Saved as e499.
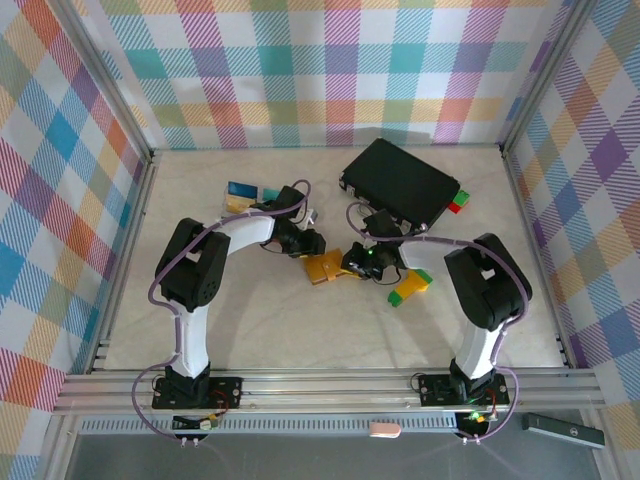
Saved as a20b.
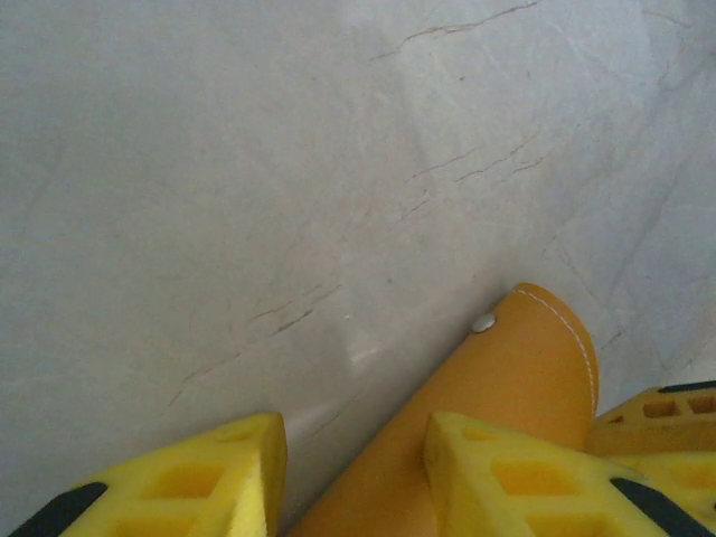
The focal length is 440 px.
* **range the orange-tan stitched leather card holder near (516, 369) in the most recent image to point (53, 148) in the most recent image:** 10 centimetres
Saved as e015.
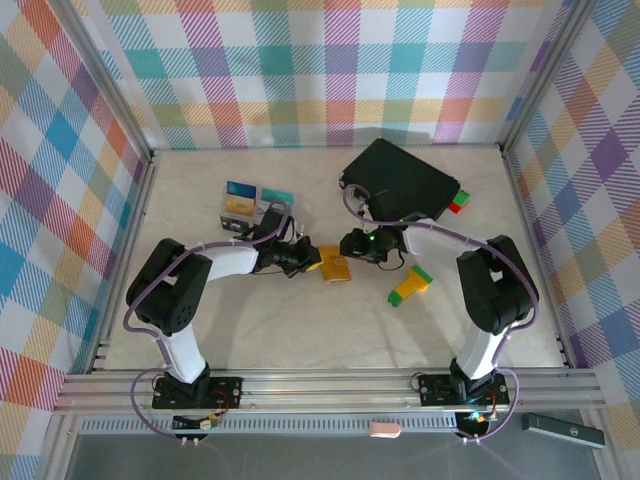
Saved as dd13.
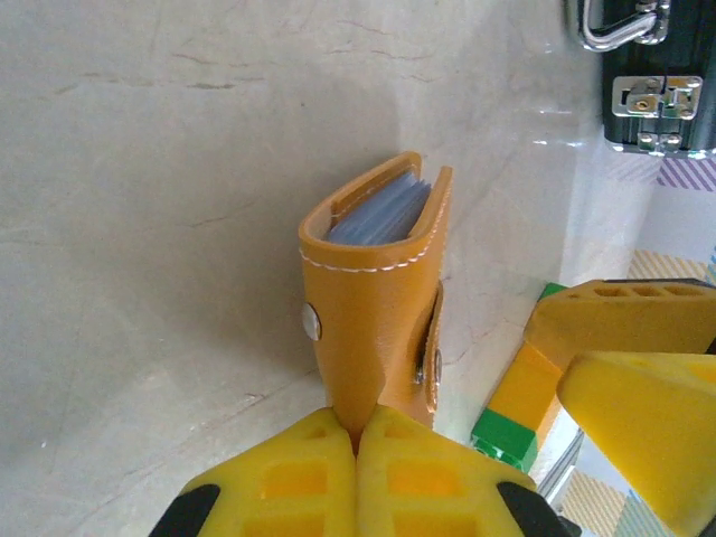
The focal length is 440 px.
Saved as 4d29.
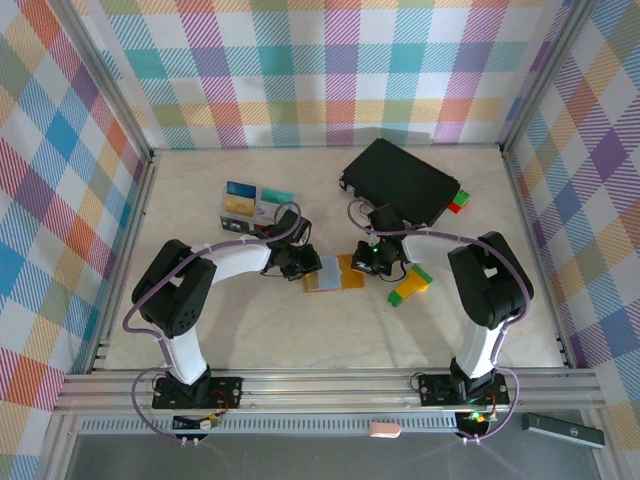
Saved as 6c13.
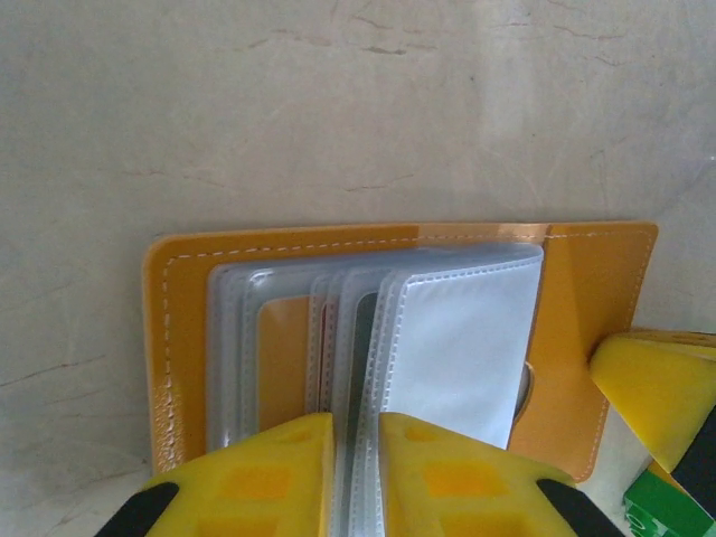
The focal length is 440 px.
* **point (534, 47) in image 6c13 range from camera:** 11 centimetres
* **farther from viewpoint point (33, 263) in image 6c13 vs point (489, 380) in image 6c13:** Point (489, 380) in image 6c13
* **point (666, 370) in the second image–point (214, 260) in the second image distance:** 19 centimetres
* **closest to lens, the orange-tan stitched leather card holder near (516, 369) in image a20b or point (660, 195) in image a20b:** The orange-tan stitched leather card holder near (516, 369) in image a20b
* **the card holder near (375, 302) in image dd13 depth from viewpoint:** 7 centimetres
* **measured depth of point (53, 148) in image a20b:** 6 centimetres
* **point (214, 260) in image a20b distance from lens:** 8 centimetres
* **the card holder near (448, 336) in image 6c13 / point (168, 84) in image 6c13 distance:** 7 centimetres
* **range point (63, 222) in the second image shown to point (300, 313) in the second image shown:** 4 centimetres
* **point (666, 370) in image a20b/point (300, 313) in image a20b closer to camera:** Point (300, 313) in image a20b
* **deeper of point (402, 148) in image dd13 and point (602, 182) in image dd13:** Point (602, 182) in image dd13
